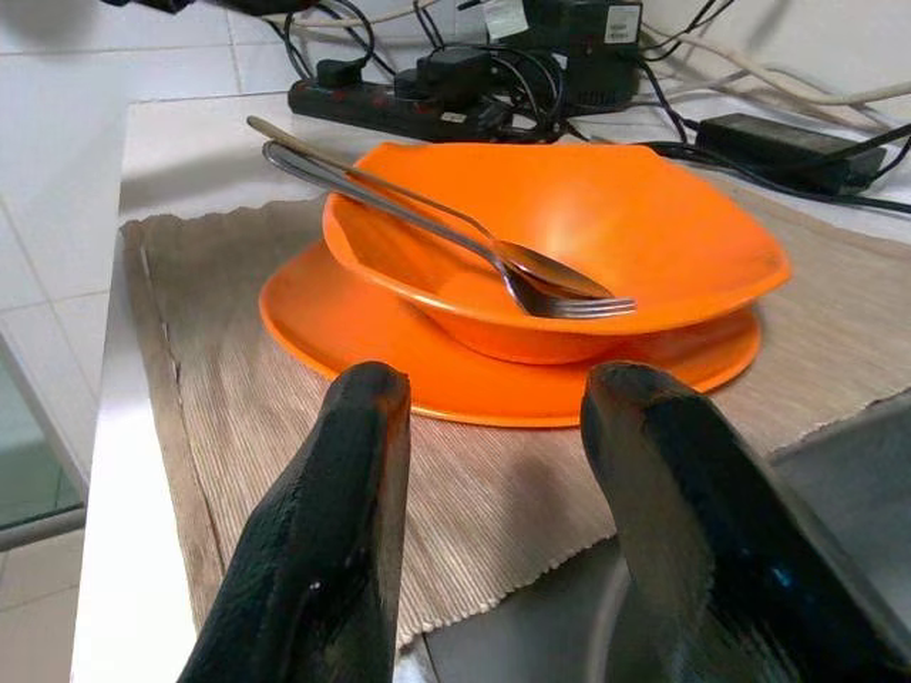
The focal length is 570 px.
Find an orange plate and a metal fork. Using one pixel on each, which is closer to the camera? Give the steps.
Orange plate: pixel (615, 212), depth ≈ 31.1 cm
Metal fork: pixel (543, 305), depth ≈ 26.7 cm
Comparison: 26.7 < 31.1
Closer to the camera: metal fork
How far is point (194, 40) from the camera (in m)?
0.66
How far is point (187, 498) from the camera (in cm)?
18.7
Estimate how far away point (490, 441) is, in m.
0.21
